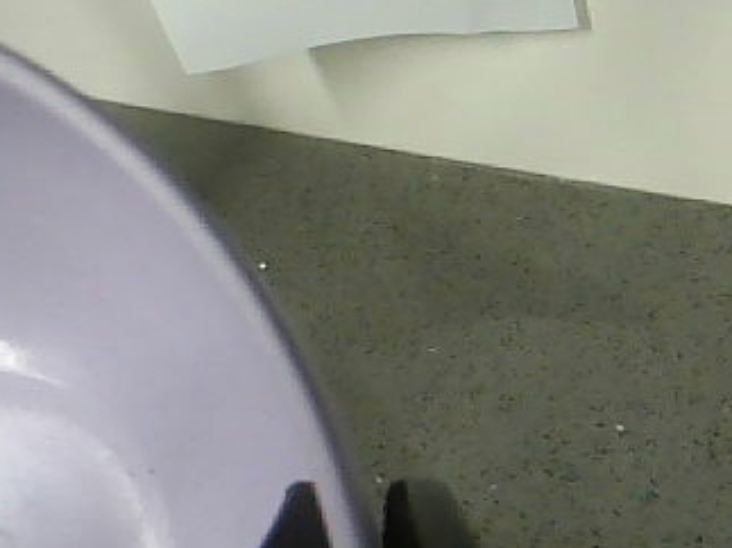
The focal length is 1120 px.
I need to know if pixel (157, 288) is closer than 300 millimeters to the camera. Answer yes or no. yes
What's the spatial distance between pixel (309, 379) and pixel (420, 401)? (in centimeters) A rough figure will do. About 44 centimeters, straight-line.
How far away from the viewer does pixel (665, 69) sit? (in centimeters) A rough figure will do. It's roughly 52 centimeters from the lens.
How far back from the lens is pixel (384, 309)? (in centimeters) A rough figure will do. Depth: 60 centimeters.
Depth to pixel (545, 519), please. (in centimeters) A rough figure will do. Looks like 49 centimeters.
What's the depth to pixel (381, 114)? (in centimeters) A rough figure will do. I'd say 67 centimeters.
